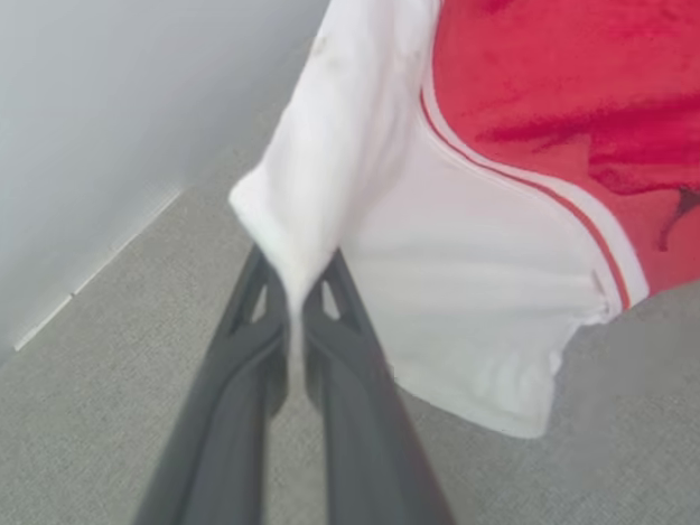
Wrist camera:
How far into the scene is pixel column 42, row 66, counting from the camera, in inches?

About 16.8 in from the camera.

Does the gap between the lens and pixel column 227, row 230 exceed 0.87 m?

No

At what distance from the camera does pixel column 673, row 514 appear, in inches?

Around 10.6 in.

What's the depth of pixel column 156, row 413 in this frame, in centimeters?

Somewhere near 33.1 cm.

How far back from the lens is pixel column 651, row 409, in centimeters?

Estimated at 28.5 cm.

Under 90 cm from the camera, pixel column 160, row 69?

Yes

